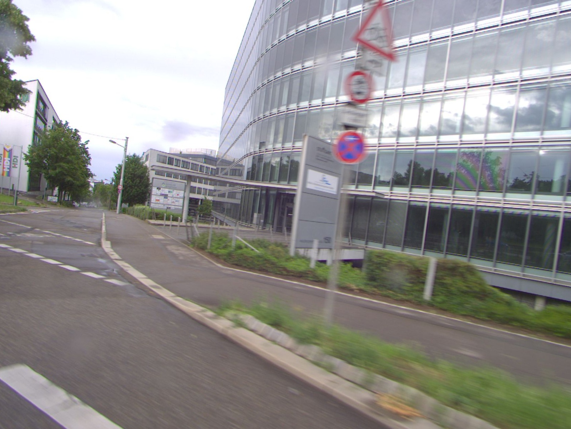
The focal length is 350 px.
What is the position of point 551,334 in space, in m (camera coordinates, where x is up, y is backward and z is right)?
(-2.03, -6.22, 4.69)

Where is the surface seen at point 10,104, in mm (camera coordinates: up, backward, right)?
(4374, -14658, -11463)

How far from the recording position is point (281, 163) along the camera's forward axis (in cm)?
3354

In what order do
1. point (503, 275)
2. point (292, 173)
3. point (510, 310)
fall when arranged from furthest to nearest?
point (292, 173) → point (503, 275) → point (510, 310)

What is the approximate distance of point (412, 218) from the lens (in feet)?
83.2

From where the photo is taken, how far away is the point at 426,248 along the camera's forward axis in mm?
23880

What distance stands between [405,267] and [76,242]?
34.1 ft

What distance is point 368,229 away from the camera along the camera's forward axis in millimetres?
26688

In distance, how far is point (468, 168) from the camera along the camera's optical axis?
2262 cm

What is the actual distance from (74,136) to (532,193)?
76.6 meters

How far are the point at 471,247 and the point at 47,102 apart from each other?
81414mm

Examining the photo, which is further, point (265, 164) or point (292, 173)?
point (292, 173)

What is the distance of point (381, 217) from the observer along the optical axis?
2616 cm

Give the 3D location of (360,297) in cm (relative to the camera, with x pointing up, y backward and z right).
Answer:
(-173, -758, 163)

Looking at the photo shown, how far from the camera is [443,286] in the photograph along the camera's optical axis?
7372 mm

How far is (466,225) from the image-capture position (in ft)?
73.6

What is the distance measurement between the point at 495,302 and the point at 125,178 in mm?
63581

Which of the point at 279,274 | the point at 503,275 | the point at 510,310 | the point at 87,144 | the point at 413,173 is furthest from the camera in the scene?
the point at 87,144

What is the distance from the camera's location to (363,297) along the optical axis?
7722 millimetres

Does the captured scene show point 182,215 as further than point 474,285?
Yes

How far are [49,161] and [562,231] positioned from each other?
67345 mm

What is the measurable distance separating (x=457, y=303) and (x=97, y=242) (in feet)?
38.7

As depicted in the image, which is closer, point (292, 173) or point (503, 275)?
point (503, 275)
